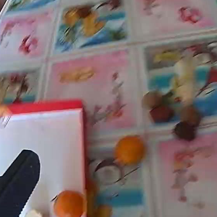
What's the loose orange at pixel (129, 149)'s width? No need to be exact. 3cm.
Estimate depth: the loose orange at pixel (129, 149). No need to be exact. 24cm.
